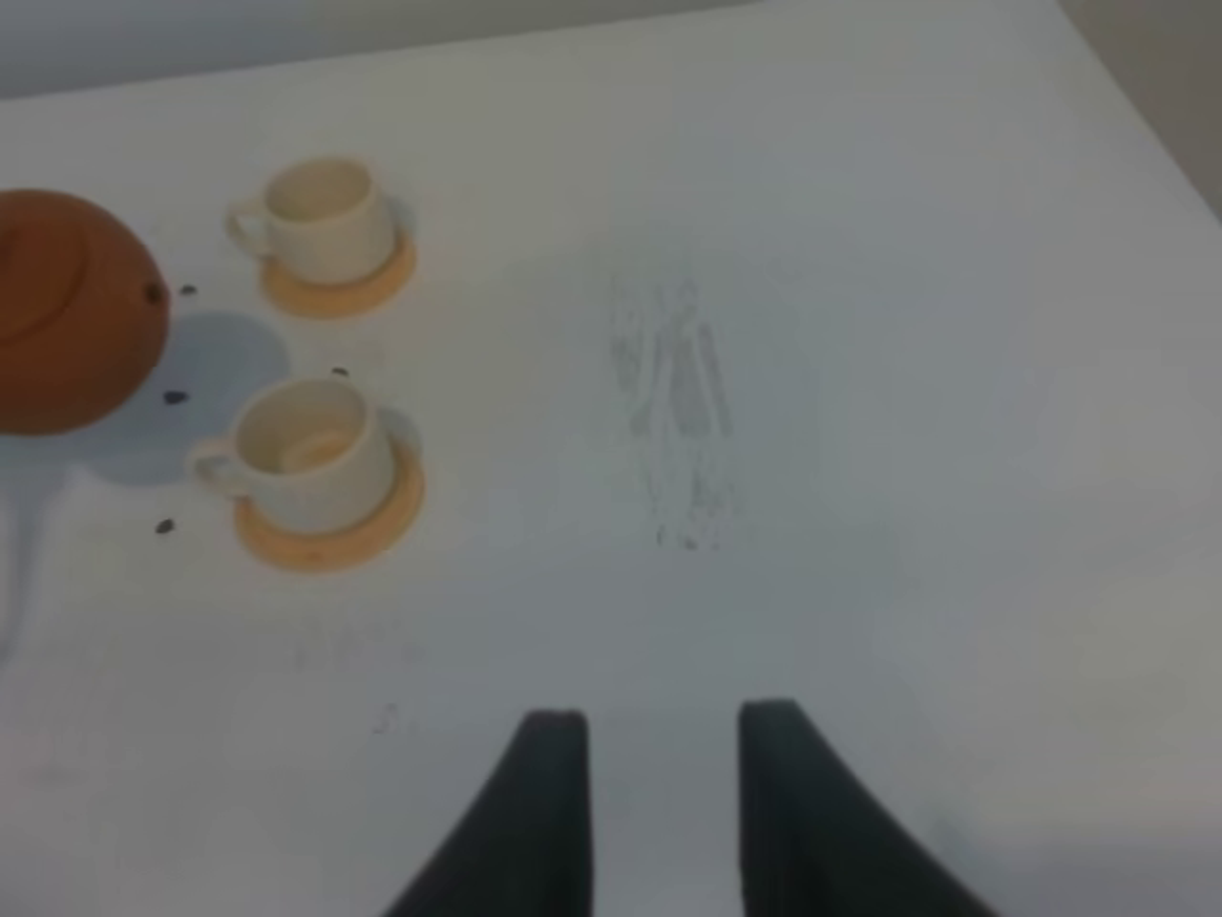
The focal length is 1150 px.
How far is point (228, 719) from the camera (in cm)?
38.2
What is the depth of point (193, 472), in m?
0.434
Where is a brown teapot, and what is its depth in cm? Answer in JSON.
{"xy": [60, 318], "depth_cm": 34.4}
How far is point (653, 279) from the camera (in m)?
0.513
